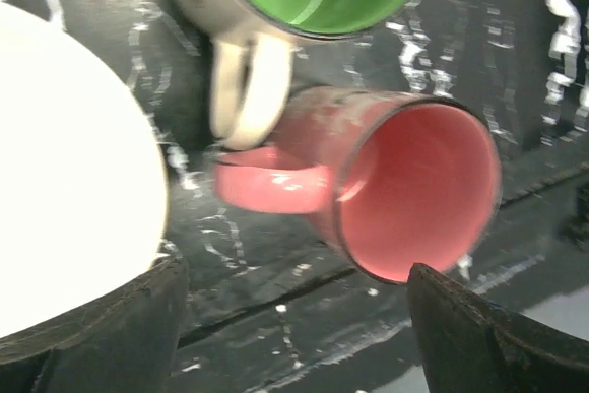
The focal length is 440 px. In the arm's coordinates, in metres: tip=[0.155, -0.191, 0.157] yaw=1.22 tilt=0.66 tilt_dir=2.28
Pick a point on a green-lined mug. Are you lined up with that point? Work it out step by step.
Green-lined mug: pixel (264, 12)
Spot straight below the gripper: (217, 182)
Error right in the picture ≈ 0.001 m
Error up in the picture ≈ 0.085 m
Picture right, in the arm's axes = (cos(yaw), sin(yaw)) = (cos(1.22), sin(1.22)) = (0.344, 0.939)
Picture up, in the arm's axes = (-sin(yaw), cos(yaw)) = (-0.939, 0.344)
Move = error right * picture right + error up * picture up = 0.001 * (0.344, 0.939) + 0.085 * (-0.939, 0.344) = (-0.079, 0.030) m
Target = tip + move = (0.155, -0.191) + (-0.079, 0.030) = (0.076, -0.161) m
Distance to move = sqrt((-0.079)^2 + 0.030^2) = 0.085 m
Lined up (within 0.02 m)? 0.085 >= 0.02, so no
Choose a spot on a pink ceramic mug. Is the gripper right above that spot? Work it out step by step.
Pink ceramic mug: pixel (375, 162)
Spot straight below the gripper: (217, 182)
Error right in the picture ≈ 0.098 m
Error up in the picture ≈ 0.011 m
Picture right, in the arm's axes = (cos(yaw), sin(yaw)) = (cos(1.22), sin(1.22)) = (0.344, 0.939)
Picture up, in the arm's axes = (-sin(yaw), cos(yaw)) = (-0.939, 0.344)
Move = error right * picture right + error up * picture up = 0.098 * (0.344, 0.939) + 0.011 * (-0.939, 0.344) = (0.023, 0.096) m
Target = tip + move = (0.155, -0.191) + (0.023, 0.096) = (0.178, -0.095) m
Distance to move = sqrt(0.023^2 + 0.096^2) = 0.099 m
Lined up (within 0.02 m)? 0.099 >= 0.02, so no
